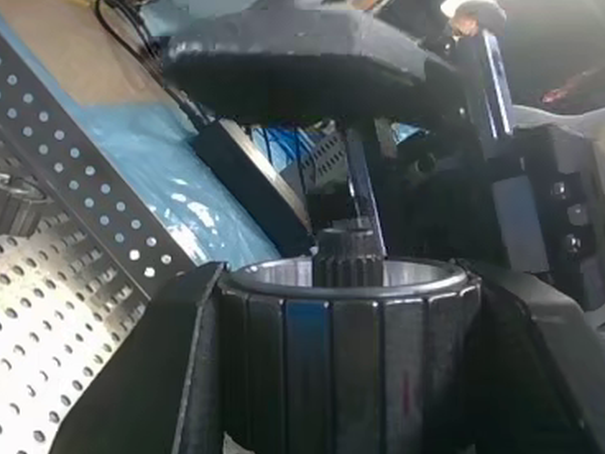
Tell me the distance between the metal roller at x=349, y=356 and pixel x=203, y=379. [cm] About 1.7 cm
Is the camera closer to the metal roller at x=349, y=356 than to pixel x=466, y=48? Yep
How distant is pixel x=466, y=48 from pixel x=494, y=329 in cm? About 7.7 cm
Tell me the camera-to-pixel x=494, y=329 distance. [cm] About 8.0 cm
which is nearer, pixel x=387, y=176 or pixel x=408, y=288 Pixel x=408, y=288
